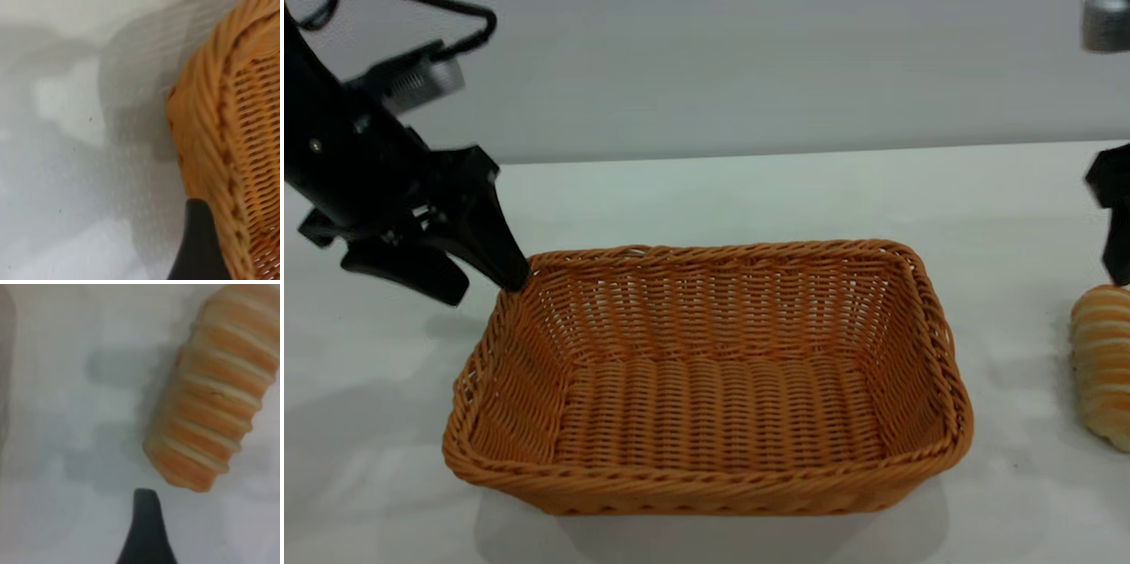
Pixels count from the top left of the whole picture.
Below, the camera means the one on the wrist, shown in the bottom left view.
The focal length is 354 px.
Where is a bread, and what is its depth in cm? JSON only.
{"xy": [216, 395], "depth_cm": 22.3}
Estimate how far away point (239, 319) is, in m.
0.22
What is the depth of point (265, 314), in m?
0.23
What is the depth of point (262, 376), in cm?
22.8
